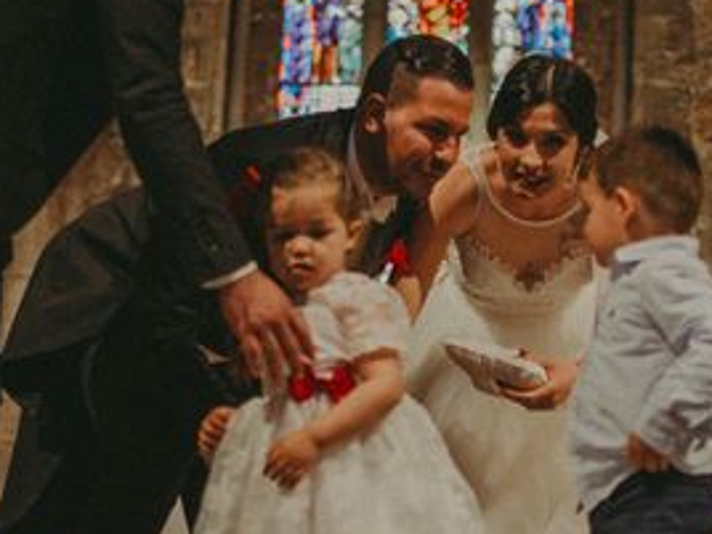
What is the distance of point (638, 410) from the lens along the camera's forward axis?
268 cm

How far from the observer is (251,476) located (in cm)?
293

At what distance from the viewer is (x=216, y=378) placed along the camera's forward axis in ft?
9.82

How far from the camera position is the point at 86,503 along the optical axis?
3.01 meters

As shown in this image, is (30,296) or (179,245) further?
(30,296)

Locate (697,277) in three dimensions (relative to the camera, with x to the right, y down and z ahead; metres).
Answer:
(0.54, 0.02, 2.69)

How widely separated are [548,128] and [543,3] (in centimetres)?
804

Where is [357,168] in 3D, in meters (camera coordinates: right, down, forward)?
(0.00, -0.20, 3.53)

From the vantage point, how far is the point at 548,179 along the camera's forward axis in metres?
3.56

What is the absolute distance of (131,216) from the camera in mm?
3200

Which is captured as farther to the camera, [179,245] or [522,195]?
[522,195]

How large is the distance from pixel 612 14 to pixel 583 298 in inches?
307

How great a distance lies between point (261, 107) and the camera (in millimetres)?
11037

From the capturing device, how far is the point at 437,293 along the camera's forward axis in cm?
382

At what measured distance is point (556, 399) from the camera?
3.19 metres

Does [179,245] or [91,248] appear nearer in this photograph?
[179,245]

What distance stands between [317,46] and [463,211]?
302 inches

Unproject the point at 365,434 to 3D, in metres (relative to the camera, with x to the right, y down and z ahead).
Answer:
(0.02, 0.28, 2.92)

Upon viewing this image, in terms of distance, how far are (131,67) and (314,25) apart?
28.7ft

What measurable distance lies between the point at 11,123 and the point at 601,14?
8.98 meters

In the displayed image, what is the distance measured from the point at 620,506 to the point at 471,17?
891 cm
